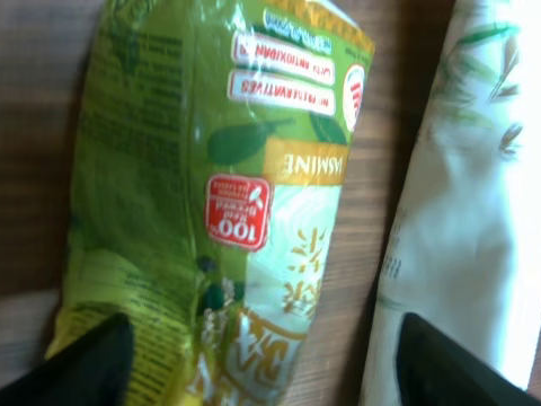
(1) Pixel (6, 147) vs pixel (206, 159): is the first one nearer the camera? Reply YES or NO.
Solution: NO
(2) Pixel (367, 297) vs pixel (195, 156): is the first one nearer the camera? Reply YES or NO.
Solution: NO
(3) Report the depth value at pixel (171, 194). Use millimeters. Digits only.
Solution: 76
(4) what depth is pixel (198, 243) at
Use millimeters. Digits only.
Solution: 77
(5) How far is pixel (6, 147) located from pixel (195, 156) (millimeters)? Digits only.
Solution: 61
(6) Pixel (169, 343) is how far from the camera (millimeters)? Digits only.
Solution: 82
(7) how far between pixel (169, 343) and pixel (198, 243)
Use millimeters. Digits only.
Solution: 25
